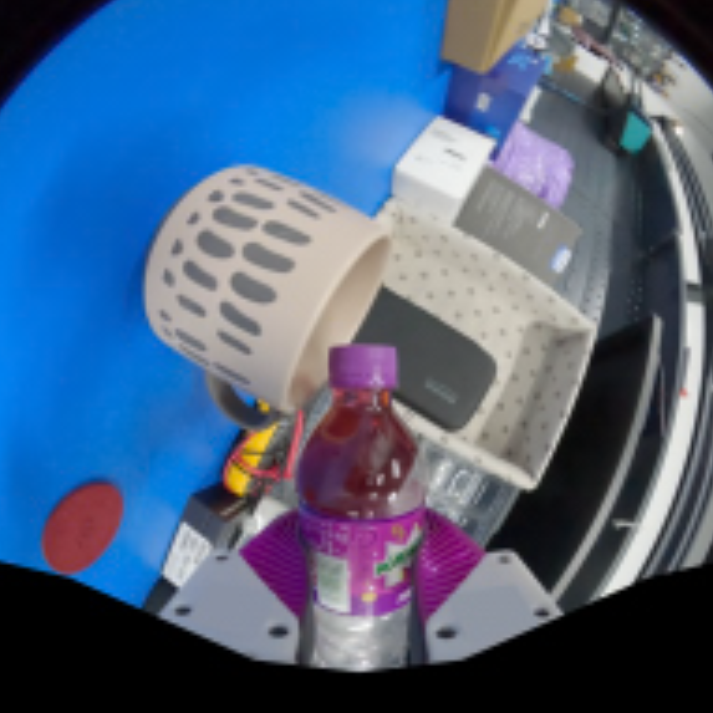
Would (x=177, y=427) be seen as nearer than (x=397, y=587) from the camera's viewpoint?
No

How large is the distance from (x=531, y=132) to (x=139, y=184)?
674mm

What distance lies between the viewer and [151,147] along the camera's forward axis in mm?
84

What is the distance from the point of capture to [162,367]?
173 mm

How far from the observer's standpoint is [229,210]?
10.7 cm

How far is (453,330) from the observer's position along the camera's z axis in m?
0.371

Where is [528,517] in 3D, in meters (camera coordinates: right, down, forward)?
(0.290, 0.266, 0.445)

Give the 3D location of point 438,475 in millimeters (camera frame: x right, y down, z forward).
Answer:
(115, 166, 426)

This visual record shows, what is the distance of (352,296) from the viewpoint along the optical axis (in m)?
0.183

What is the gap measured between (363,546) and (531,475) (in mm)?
337

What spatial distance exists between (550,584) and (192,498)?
44.4 cm

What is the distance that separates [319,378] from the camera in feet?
0.586

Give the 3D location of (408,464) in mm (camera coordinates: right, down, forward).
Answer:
(18, 37, 108)

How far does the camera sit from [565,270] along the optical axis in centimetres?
66.7

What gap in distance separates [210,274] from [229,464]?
29.0 cm

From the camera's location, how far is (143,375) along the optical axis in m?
0.158

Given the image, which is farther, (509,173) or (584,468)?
(509,173)

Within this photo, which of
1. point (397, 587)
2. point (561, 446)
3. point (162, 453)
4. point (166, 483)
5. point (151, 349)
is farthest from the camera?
point (561, 446)

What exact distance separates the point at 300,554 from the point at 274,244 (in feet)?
0.355

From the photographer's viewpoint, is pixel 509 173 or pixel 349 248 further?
pixel 509 173

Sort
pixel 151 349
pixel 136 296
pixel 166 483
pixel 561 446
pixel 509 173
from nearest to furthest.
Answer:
1. pixel 136 296
2. pixel 151 349
3. pixel 166 483
4. pixel 509 173
5. pixel 561 446

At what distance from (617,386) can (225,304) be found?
0.534 meters

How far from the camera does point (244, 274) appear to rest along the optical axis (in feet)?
0.340
